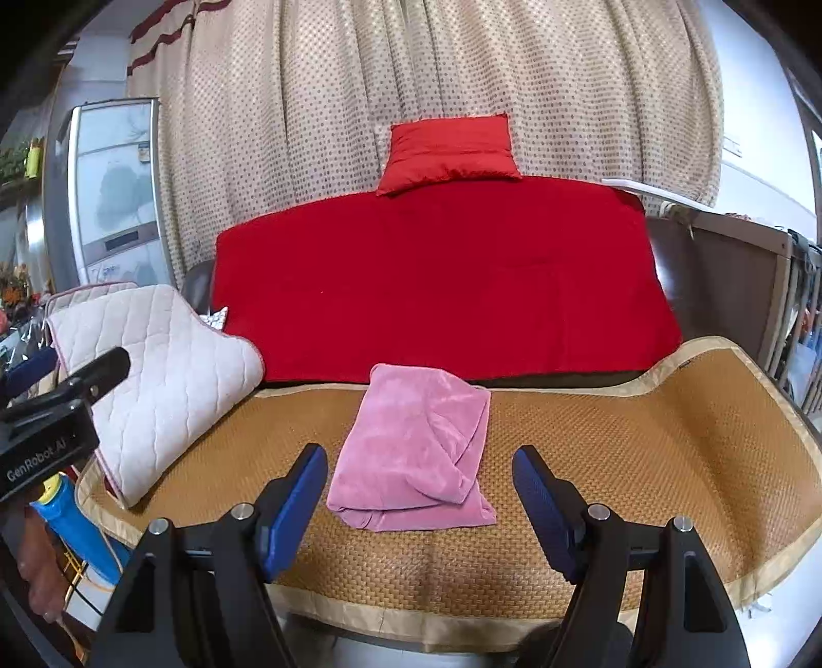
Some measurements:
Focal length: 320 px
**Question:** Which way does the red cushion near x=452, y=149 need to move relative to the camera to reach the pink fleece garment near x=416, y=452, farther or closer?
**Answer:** closer

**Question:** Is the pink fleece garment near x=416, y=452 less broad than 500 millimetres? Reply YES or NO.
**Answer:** YES

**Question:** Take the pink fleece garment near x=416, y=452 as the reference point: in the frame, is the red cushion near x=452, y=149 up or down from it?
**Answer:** up

